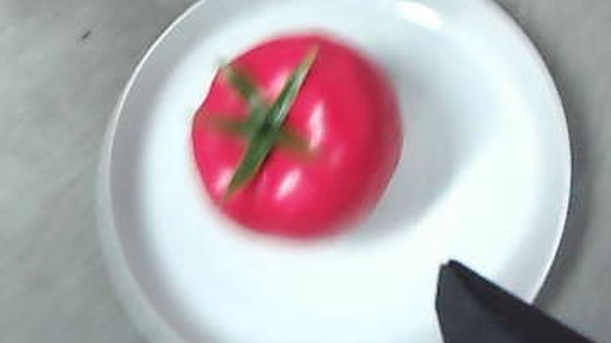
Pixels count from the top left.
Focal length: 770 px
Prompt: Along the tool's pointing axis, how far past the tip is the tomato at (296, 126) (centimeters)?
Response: 15.1 centimeters or so.

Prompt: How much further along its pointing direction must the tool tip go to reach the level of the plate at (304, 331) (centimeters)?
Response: That'd be 14.7 centimeters.

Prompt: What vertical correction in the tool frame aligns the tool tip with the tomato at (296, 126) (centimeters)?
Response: It's 3.6 centimeters down.

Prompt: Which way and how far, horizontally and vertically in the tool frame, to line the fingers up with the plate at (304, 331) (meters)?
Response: Move the gripper 0.042 meters to the right and 0.123 meters down.

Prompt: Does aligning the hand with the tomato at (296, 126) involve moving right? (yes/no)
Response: Yes

